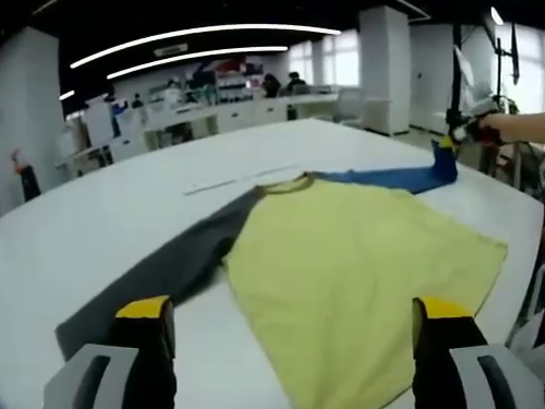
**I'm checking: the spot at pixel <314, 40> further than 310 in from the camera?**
no

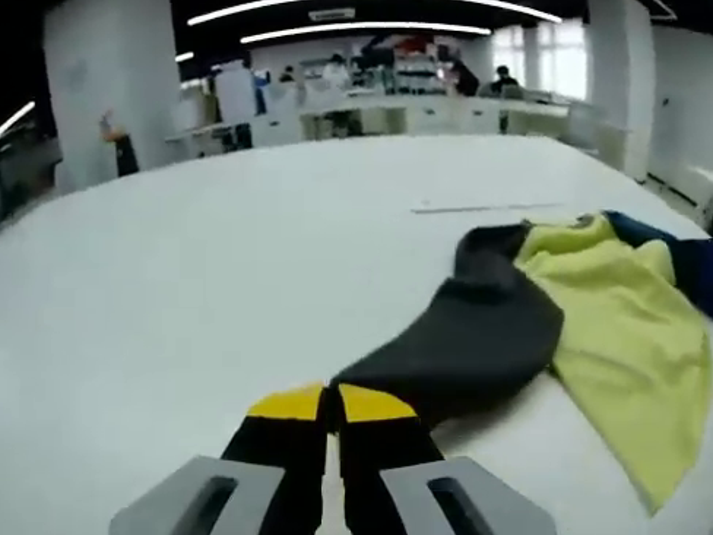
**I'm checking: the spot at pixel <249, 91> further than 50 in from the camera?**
yes

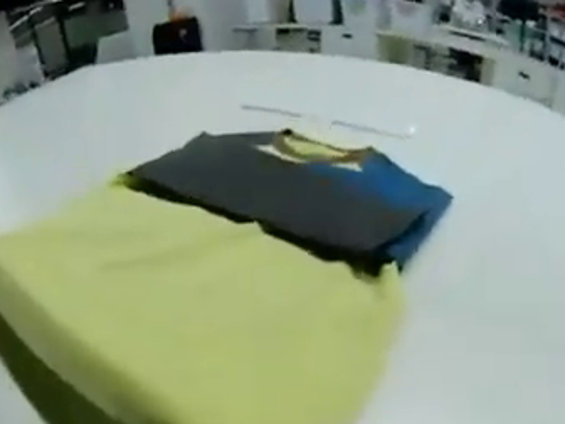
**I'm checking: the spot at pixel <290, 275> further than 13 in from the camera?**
no

